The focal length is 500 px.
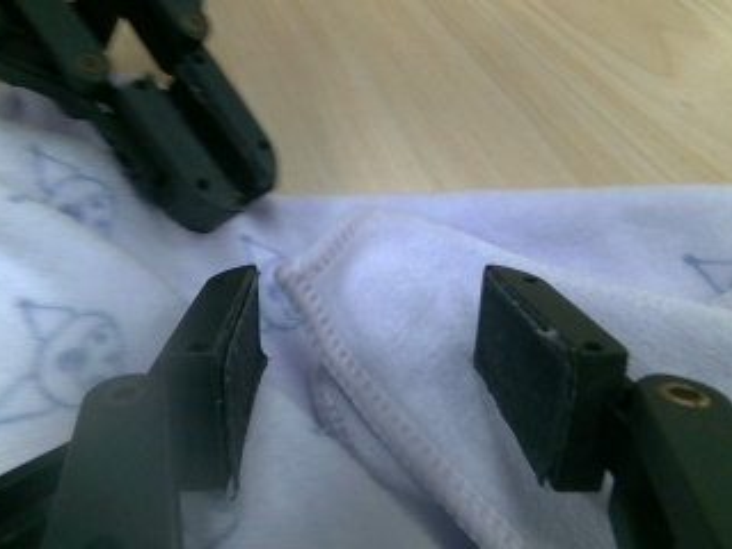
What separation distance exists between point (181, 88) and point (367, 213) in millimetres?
63

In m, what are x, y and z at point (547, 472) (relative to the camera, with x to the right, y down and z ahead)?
(0.026, 0.029, 0.075)

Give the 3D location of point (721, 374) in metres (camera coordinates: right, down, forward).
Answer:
(0.063, 0.018, 0.094)

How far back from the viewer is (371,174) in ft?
0.548

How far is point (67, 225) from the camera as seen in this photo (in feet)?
0.351

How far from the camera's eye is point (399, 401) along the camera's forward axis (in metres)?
0.097

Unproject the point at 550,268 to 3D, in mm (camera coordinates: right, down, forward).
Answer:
(41, -1, 115)

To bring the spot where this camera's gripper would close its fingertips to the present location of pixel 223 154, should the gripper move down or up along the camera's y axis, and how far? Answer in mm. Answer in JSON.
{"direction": "up", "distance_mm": 41}

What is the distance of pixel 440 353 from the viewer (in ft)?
0.329

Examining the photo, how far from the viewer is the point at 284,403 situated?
3.88 inches

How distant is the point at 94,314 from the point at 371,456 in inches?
2.43

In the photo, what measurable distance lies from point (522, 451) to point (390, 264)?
52mm

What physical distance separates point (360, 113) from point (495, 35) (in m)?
0.063

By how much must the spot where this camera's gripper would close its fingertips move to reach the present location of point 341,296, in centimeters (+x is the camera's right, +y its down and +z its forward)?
(-0.6, -0.1, 0.4)

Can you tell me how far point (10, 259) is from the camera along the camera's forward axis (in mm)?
97

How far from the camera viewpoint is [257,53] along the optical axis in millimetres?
208

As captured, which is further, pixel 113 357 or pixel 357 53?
pixel 357 53

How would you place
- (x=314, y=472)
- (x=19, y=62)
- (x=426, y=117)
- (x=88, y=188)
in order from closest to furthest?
(x=314, y=472)
(x=19, y=62)
(x=88, y=188)
(x=426, y=117)

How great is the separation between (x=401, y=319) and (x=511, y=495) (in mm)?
38

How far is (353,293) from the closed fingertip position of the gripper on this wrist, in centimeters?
0.4

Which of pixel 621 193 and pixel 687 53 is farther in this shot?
pixel 687 53

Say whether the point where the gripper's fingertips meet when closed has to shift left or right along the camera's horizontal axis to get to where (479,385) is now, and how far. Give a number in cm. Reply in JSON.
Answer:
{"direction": "right", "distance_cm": 2.2}

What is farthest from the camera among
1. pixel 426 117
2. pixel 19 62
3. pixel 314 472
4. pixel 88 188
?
pixel 426 117

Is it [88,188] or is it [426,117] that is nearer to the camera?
[88,188]

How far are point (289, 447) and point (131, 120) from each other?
0.088m

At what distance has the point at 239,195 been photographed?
0.137 metres

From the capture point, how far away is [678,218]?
125mm
